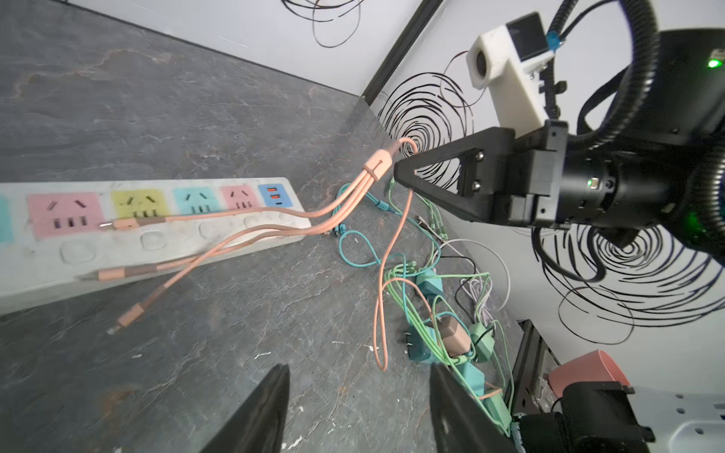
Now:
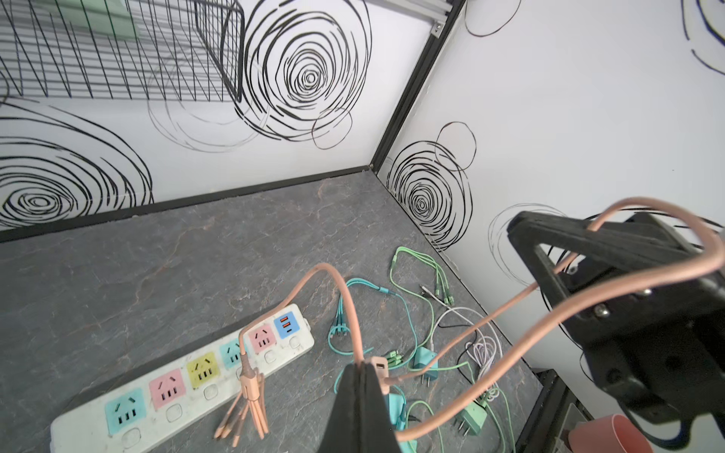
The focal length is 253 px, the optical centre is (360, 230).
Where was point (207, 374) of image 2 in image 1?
[150, 215]
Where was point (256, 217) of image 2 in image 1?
[232, 81]
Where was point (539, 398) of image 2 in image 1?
[522, 342]
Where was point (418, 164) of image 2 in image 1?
[418, 100]
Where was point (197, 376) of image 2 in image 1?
[131, 213]
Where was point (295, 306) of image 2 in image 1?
[285, 180]
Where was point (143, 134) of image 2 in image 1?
out of view
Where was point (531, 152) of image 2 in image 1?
hidden
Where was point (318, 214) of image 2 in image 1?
[309, 112]
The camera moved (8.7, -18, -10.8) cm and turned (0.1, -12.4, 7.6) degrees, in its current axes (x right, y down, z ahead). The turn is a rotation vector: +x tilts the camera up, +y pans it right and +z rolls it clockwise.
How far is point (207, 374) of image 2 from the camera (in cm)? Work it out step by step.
In image 1: (150, 215)
Lens distortion: small, but non-square pixels can throw off triangulation
Depth by eye ≈ 35.7 cm
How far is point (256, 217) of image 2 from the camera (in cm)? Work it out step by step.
In image 1: (232, 81)
Lens distortion: small, but non-square pixels can throw off triangulation
Depth by eye ≈ 56.9 cm
